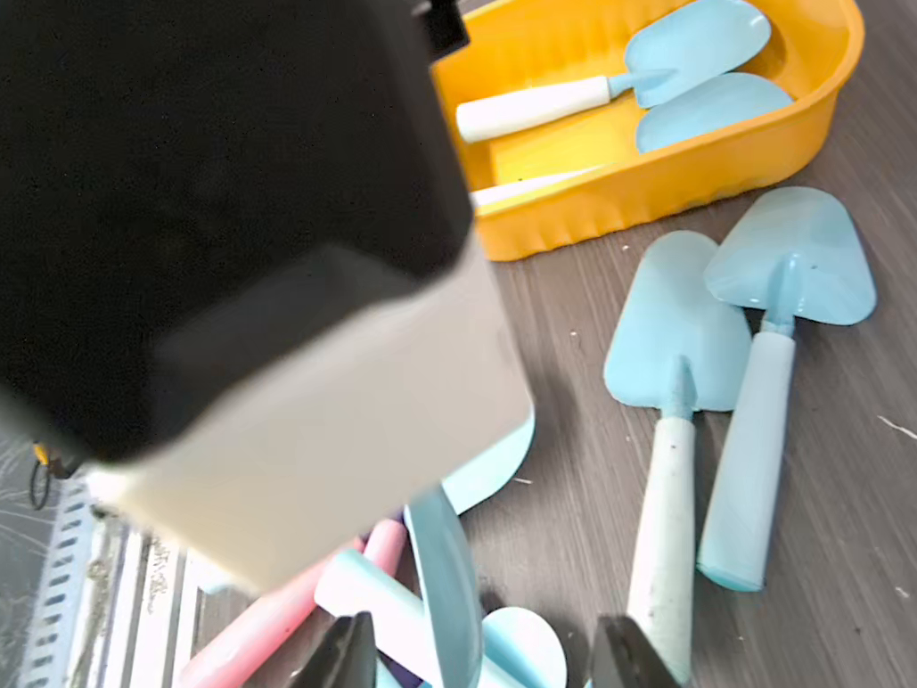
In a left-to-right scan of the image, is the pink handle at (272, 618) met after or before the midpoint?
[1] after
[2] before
2
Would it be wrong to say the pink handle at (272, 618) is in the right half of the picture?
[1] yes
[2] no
1
